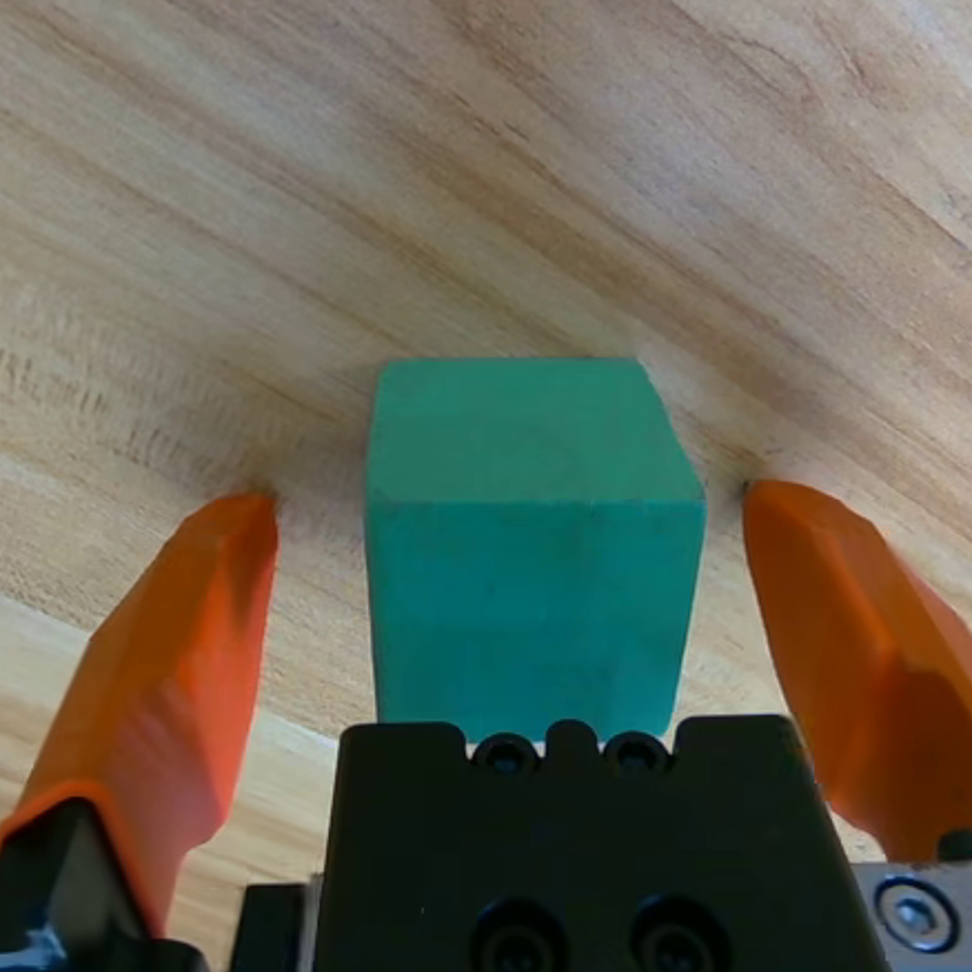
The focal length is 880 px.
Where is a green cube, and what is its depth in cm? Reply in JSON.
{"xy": [527, 538], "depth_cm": 9.9}
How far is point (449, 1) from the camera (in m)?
0.110
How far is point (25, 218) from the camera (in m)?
0.122
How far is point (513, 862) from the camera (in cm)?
6.8
